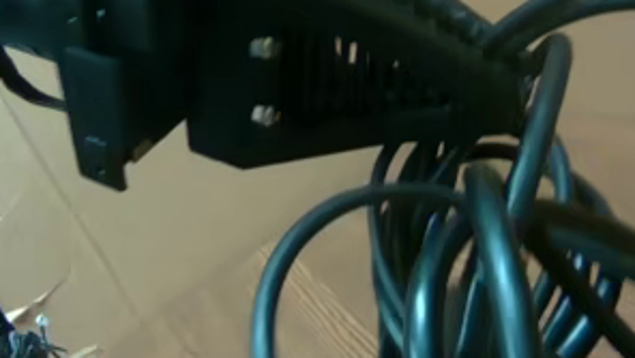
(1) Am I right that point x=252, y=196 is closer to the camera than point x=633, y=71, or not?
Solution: No.
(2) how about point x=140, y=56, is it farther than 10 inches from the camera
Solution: No.
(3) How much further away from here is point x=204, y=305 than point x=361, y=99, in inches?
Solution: Around 29.8 inches.
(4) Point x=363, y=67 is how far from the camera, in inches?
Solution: Around 6.8 inches.
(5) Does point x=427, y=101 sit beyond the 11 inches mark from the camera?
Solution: No.
